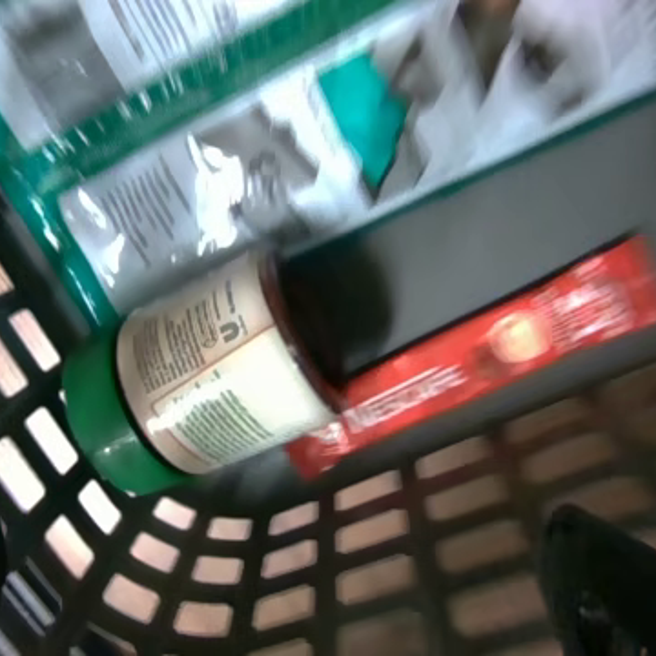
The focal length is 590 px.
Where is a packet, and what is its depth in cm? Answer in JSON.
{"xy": [607, 299], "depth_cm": 21.3}
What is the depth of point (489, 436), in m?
0.224
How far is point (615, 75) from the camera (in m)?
0.192
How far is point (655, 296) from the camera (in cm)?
21.0
